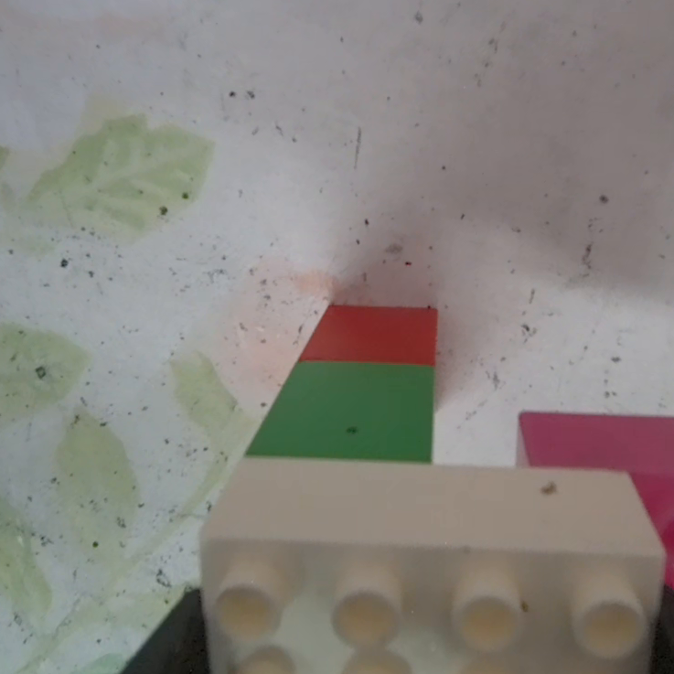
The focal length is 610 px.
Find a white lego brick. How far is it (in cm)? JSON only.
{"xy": [436, 602], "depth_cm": 8.1}
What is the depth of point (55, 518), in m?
0.192
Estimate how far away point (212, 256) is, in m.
0.169
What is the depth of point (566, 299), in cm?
16.9
